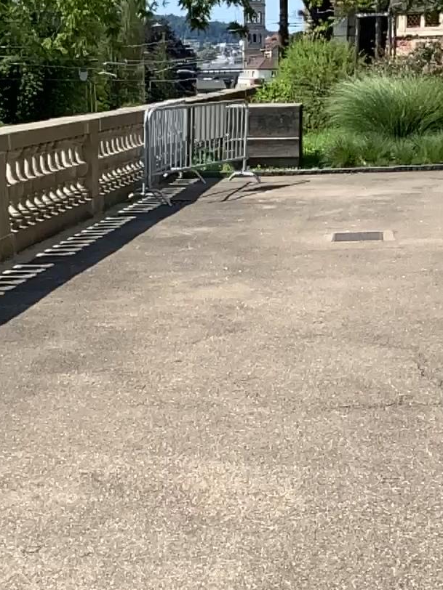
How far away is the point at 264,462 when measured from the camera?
15.0ft

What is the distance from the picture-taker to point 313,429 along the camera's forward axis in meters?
4.88

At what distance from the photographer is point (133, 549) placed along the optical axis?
3834 mm

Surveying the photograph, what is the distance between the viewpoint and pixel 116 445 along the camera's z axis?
490cm
